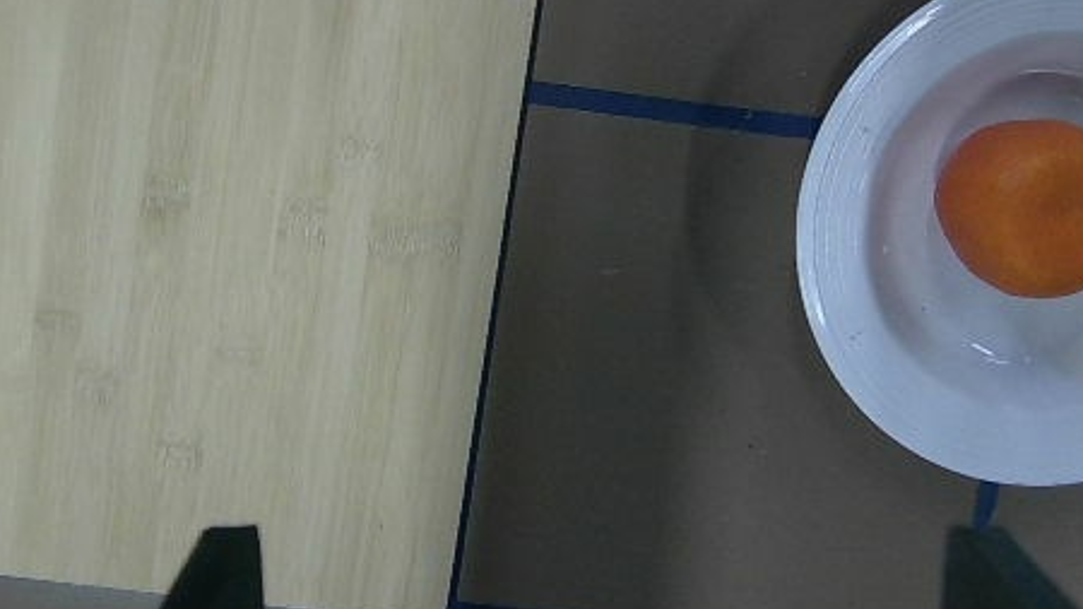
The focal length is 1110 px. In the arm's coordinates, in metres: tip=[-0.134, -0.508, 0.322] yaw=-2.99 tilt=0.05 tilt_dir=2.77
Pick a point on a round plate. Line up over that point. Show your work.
Round plate: pixel (1004, 388)
Spot straight below the gripper: (502, 201)
Offset right in the image ≈ 0.221 m
Offset up in the image ≈ -0.088 m
Image right, in the arm's axes = (cos(yaw), sin(yaw)) = (cos(-2.99), sin(-2.99)) = (-0.989, -0.151)
Image up, in the arm's axes = (-sin(yaw), cos(yaw)) = (0.151, -0.989)
Move = offset right × image right + offset up × image up = 0.221 × (-0.989, -0.151) + (-0.088) × (0.151, -0.989) = (-0.232, 0.054) m
New position = tip + move = (-0.134, -0.508) + (-0.232, 0.054) = (-0.366, -0.454) m
Distance to move = √((-0.232)² + 0.054²) = 0.238 m
Lined up before the move (within 0.02 m)? 0.238 ≥ 0.02, so no
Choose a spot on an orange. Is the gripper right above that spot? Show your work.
Orange: pixel (1036, 196)
Spot straight below the gripper: (502, 201)
Offset right in the image ≈ 0.203 m
Offset up in the image ≈ 0.007 m
Image right, in the arm's axes = (cos(yaw), sin(yaw)) = (cos(-2.99), sin(-2.99)) = (-0.989, -0.151)
Image up, in the arm's axes = (-sin(yaw), cos(yaw)) = (0.151, -0.989)
Move = offset right × image right + offset up × image up = 0.203 × (-0.989, -0.151) + 0.007 × (0.151, -0.989) = (-0.200, -0.038) m
New position = tip + move = (-0.134, -0.508) + (-0.200, -0.038) = (-0.334, -0.546) m
Distance to move = √((-0.200)² + (-0.038)²) = 0.204 m
Lined up (within 0.02 m)? 0.204 ≥ 0.02, so no
